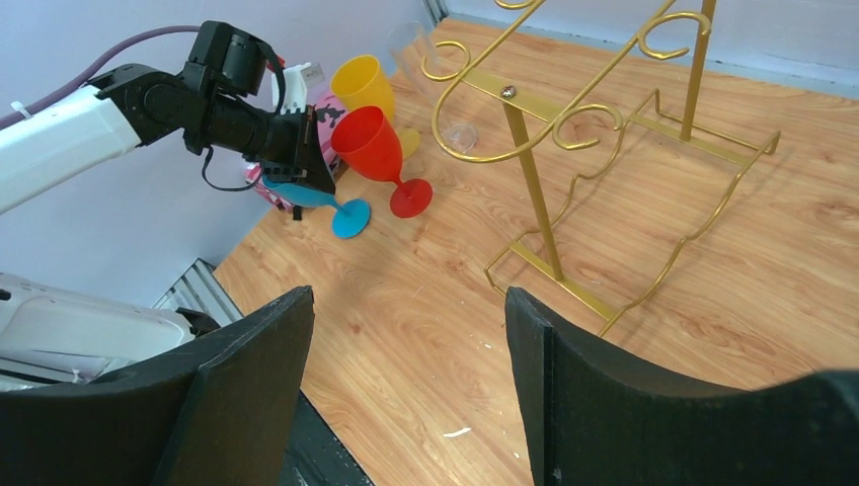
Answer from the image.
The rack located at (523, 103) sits 15.5 cm from the gripper's fingertips.
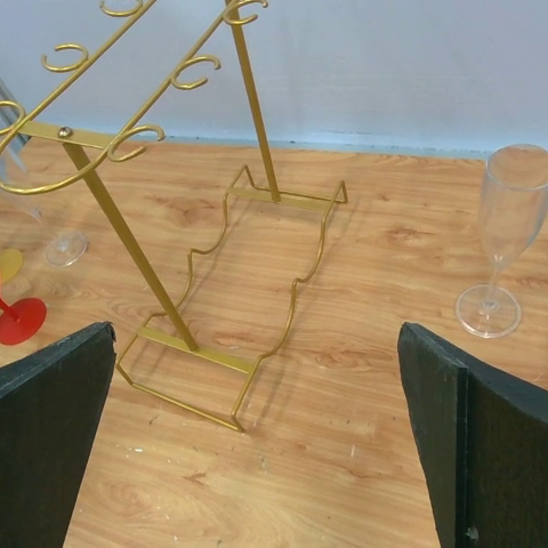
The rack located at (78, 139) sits 21.4 cm from the gripper's fingertips.
